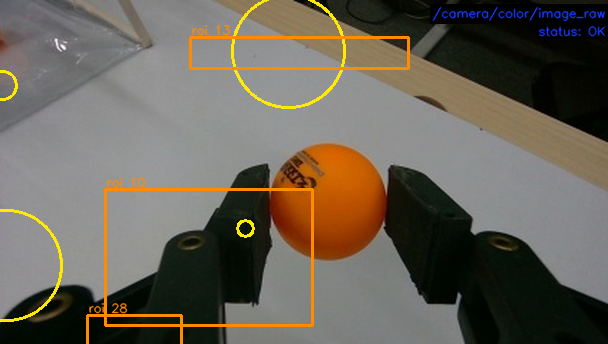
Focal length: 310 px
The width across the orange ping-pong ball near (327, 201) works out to 0.034 meters.
